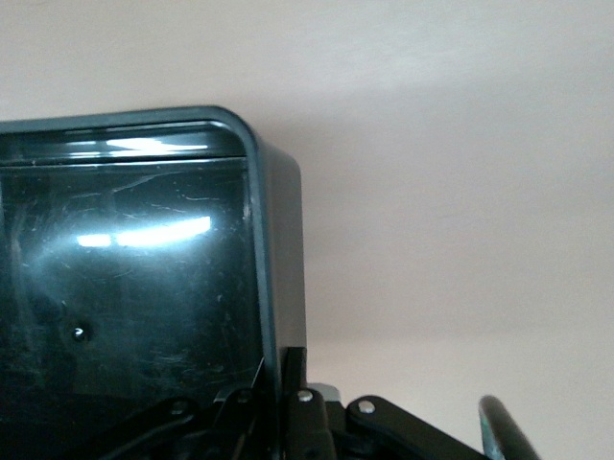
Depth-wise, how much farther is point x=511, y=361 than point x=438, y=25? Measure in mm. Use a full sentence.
The range offset of point x=511, y=361 beyond point x=438, y=25 is 111 millimetres.
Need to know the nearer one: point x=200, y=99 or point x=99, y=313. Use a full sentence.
Of point x=200, y=99 and point x=99, y=313, the one in front from the camera's view is point x=99, y=313.
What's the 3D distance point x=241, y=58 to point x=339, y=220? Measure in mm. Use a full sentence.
As the crow flies, point x=241, y=58 to point x=339, y=220 is 171 millimetres.
